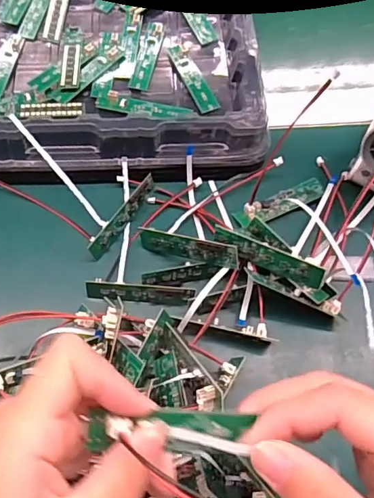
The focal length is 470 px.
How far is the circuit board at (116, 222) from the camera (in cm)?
38.7
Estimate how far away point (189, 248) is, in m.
0.359
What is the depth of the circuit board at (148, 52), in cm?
44.0
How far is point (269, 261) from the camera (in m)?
0.340
